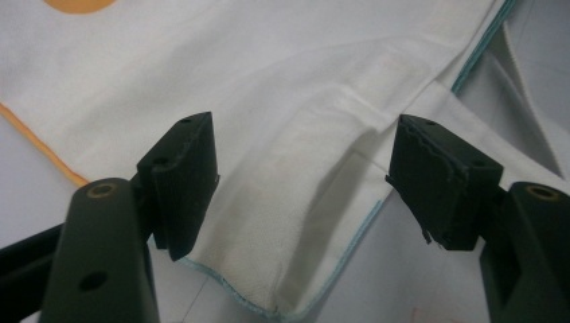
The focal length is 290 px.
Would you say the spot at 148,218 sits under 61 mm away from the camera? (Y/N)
N
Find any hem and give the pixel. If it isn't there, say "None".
355,241
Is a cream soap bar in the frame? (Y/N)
N
